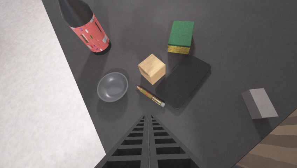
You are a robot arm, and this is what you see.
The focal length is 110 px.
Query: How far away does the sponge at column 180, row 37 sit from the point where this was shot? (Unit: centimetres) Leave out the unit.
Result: 29.5
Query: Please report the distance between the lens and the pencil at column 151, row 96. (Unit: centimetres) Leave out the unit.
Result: 26.5
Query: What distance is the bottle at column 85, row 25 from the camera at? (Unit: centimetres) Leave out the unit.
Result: 25.9
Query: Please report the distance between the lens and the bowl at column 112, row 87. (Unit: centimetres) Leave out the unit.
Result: 29.6
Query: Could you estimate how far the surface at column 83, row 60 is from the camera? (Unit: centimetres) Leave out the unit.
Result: 35.1
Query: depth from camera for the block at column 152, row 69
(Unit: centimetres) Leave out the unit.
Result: 25.3
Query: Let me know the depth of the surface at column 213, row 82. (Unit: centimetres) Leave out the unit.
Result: 26.9
